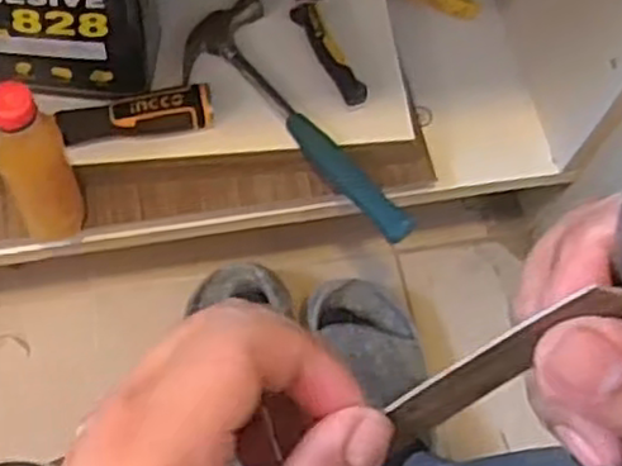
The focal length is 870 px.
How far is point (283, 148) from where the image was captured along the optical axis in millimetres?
708

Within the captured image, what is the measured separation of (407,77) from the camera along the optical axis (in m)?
0.764

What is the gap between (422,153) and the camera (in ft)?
2.424

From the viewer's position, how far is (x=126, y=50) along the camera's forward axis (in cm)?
67.5

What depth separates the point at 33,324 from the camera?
81.3cm

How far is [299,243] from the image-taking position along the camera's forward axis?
0.877 meters

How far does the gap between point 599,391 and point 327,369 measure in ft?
0.222

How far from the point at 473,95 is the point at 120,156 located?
311 millimetres

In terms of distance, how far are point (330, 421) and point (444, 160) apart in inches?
20.98

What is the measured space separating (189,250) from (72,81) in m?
0.225

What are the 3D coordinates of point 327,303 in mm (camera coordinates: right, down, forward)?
(13, 63, 809)

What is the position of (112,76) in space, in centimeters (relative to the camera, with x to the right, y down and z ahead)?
(-16.0, -12.6, 68.0)

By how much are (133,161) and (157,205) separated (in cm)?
4.3

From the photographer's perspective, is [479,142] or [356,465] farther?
[479,142]

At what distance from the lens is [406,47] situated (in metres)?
0.776

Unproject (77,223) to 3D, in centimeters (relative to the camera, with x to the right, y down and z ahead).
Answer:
(-18.4, -0.7, 67.3)

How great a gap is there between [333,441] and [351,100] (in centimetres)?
50.4

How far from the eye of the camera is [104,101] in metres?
0.684

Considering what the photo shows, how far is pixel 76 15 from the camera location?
60.6cm
